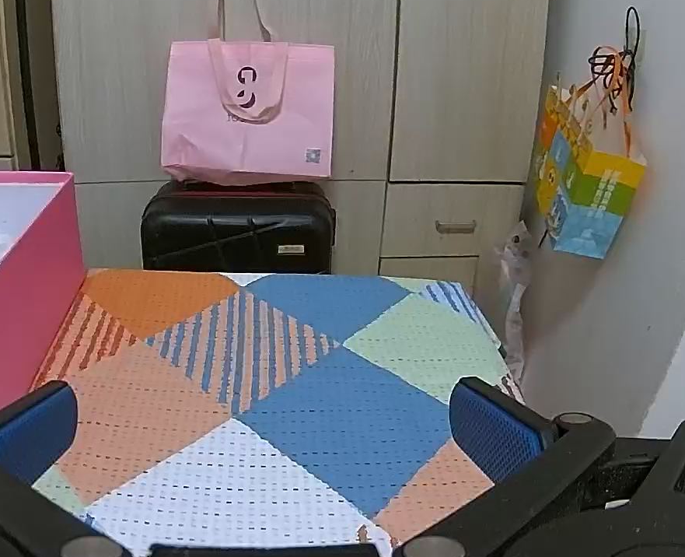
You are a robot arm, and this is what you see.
depth at the colourful bag ... 0.85 m
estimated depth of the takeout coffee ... No takeout coffee in view
camera-to-surface at column 199, row 292 distance ... 0.53 m
pink tote bag visible ... YES
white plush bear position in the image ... Not in view
black suitcase visible ... YES
